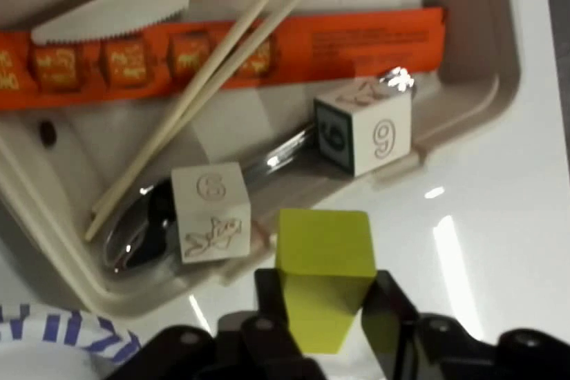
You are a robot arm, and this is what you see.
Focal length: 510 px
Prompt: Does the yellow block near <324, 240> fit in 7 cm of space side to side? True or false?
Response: true

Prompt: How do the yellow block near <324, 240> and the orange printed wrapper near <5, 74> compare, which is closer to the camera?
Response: the yellow block

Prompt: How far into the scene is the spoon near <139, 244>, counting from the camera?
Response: 22 cm

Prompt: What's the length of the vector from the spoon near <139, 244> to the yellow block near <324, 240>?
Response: 9 cm

